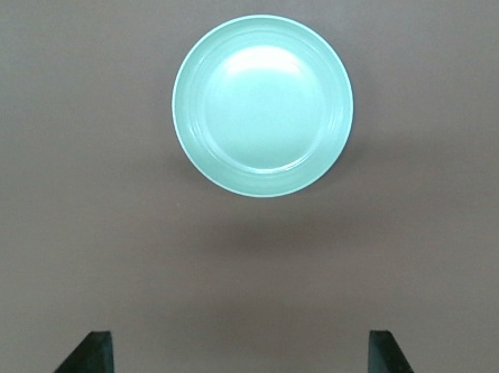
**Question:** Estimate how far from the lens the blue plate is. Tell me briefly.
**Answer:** Close to 0.491 m.

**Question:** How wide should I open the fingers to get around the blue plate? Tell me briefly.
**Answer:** Around 0.196 m across.

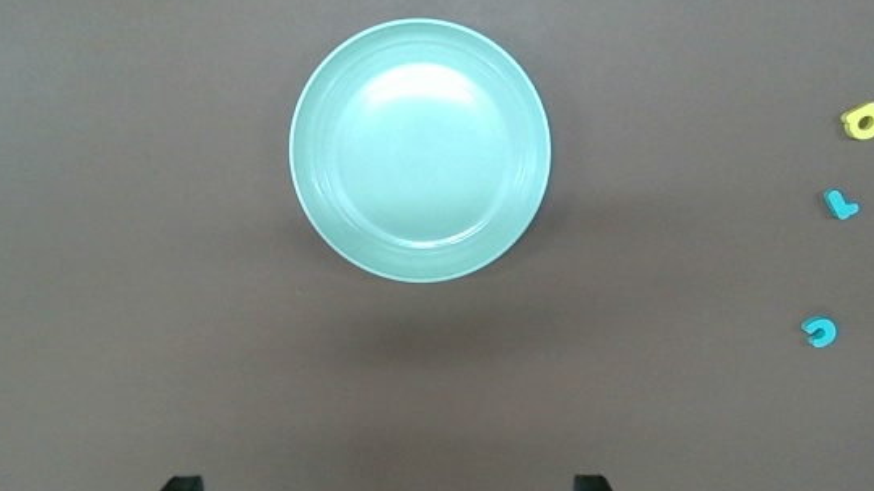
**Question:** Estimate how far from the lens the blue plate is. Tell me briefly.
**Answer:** Close to 0.488 m.

